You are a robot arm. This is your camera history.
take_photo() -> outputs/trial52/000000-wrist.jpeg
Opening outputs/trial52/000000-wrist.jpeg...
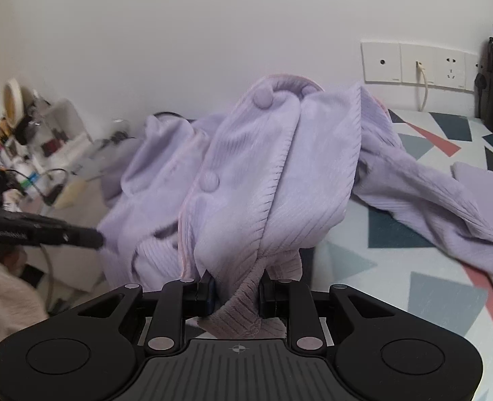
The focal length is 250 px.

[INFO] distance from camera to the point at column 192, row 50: 52.9 centimetres
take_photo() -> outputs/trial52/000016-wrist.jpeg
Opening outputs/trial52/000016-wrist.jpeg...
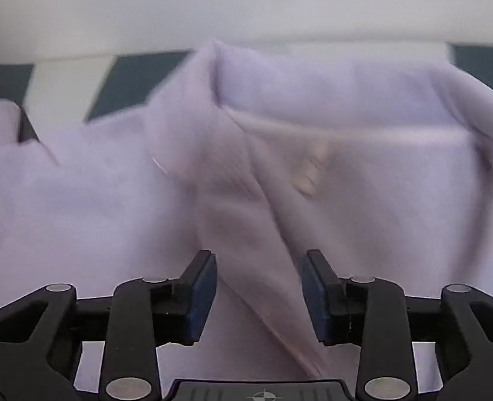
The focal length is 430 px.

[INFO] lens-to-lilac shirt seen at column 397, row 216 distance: 22.9 centimetres
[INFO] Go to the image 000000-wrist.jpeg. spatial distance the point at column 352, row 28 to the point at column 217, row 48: 30.7 centimetres
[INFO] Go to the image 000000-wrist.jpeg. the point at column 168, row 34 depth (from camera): 50.6 centimetres
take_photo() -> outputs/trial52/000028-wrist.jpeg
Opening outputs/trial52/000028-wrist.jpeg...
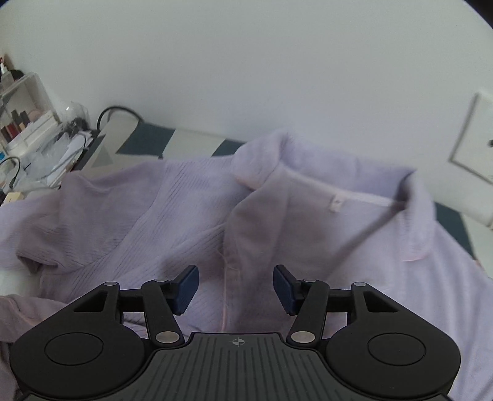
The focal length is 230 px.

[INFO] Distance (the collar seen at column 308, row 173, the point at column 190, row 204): 13.3 centimetres
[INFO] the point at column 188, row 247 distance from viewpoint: 20.1 centimetres
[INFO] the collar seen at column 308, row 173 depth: 24.6 centimetres
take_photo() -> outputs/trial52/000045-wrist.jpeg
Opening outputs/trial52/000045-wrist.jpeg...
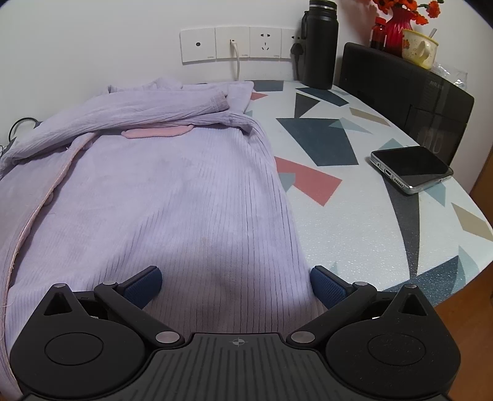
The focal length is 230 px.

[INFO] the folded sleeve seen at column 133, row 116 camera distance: 28.1 centimetres
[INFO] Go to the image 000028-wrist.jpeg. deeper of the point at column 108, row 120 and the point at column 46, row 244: the point at column 108, row 120
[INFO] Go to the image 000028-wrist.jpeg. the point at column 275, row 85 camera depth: 23.7 centimetres
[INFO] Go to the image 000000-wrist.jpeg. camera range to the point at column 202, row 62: 54.6 centimetres
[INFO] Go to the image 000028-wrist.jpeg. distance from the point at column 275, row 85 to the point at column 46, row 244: 33.1 centimetres
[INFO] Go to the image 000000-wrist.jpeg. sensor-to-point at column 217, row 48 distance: 51.3 centimetres
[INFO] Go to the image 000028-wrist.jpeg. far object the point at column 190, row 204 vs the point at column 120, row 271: the point at column 190, row 204
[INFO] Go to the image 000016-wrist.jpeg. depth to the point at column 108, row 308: 8.8 centimetres
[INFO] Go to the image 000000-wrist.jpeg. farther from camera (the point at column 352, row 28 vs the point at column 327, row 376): the point at column 352, row 28
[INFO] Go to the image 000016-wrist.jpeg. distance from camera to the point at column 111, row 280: 24.8 centimetres
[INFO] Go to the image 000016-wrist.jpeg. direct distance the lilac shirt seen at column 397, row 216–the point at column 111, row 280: 16.4 centimetres
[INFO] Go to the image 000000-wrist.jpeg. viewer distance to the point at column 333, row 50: 44.8 centimetres
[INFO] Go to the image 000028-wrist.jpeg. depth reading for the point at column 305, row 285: 9.4 centimetres
